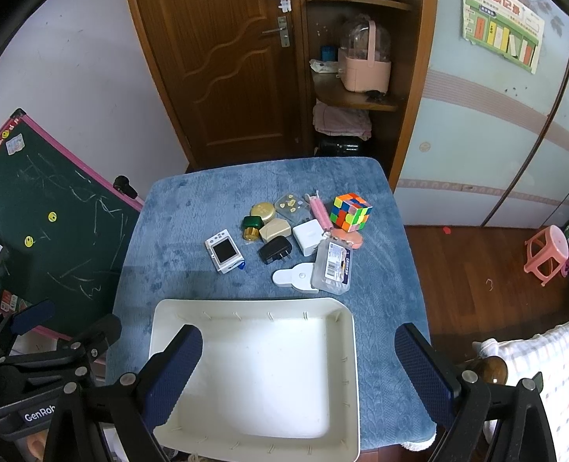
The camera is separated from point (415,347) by 8cm.
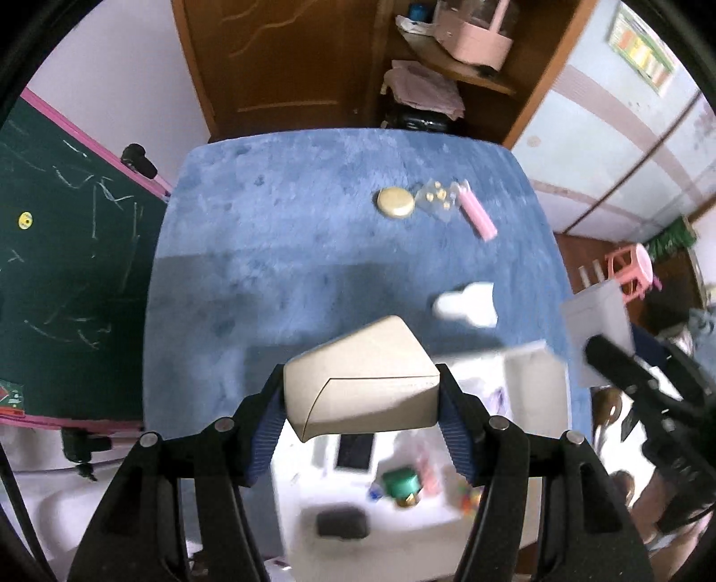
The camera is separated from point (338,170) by 40cm.
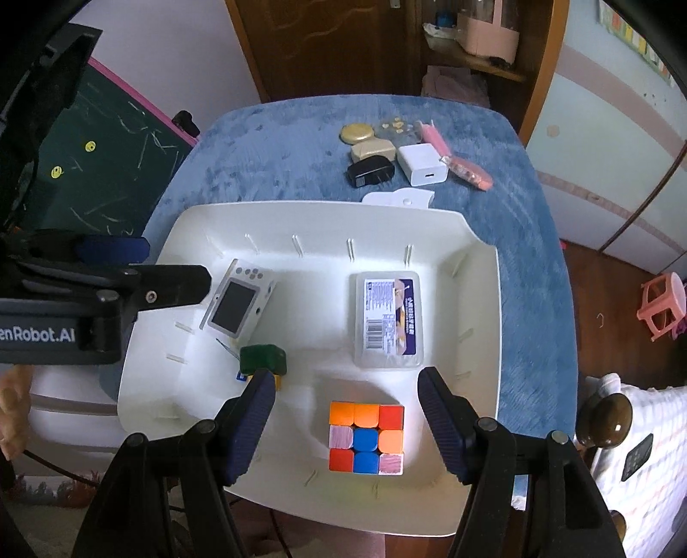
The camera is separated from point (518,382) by 22cm.
